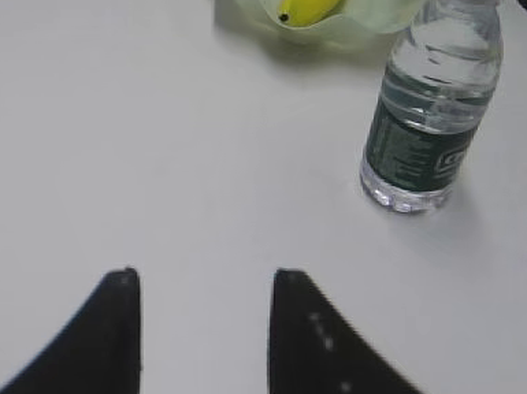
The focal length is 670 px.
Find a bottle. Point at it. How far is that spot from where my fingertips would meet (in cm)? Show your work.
Where the fingertips would meet: pixel (204, 336), depth ≈ 12.0 cm
Bottle: pixel (445, 59), depth ≈ 34.9 cm
Ahead = object depth - fingertip depth = 34.9 - 12.0 = 22.9 cm
Right of the fingertips ≈ 12.9 cm
Down from the fingertips ≈ -7.6 cm
Total distance = √(ahead² + right² + down²) = √(22.9² + 12.9² + (-7.6)²) = 27.4 cm
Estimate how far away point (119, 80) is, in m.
0.52
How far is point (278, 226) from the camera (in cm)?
42.7
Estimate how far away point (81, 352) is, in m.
0.09
